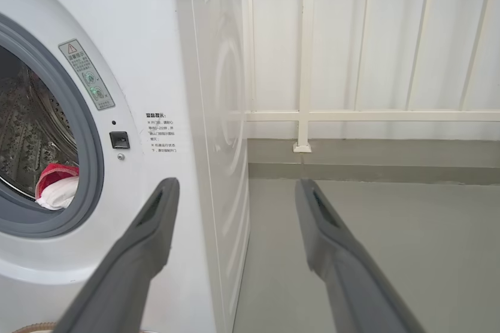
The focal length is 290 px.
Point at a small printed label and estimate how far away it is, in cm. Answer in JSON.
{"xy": [77, 57], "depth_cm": 31.7}
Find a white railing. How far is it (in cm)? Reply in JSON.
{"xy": [303, 116], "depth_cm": 108.5}
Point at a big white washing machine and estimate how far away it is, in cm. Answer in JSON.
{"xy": [43, 35], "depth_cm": 31.4}
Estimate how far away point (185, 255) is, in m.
0.371
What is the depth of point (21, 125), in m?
0.681
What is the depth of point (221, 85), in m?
0.428
